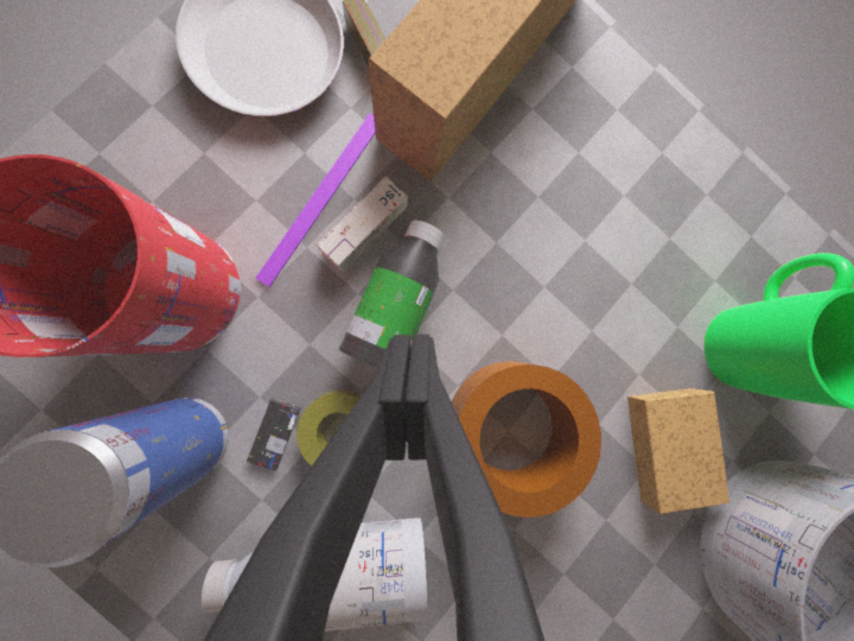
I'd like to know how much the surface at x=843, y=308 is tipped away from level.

89°.

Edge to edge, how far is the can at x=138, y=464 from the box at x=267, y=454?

0.018 m.

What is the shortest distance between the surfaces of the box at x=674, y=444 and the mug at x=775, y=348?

0.023 m.

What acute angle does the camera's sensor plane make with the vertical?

84°.

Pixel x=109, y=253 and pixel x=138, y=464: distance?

0.185 m.

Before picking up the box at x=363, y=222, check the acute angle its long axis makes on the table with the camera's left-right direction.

47°.

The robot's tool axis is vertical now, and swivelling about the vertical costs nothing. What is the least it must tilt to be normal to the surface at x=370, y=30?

0°.

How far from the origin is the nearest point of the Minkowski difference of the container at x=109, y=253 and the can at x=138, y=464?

0.037 m.

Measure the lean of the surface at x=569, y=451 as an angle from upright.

0°.

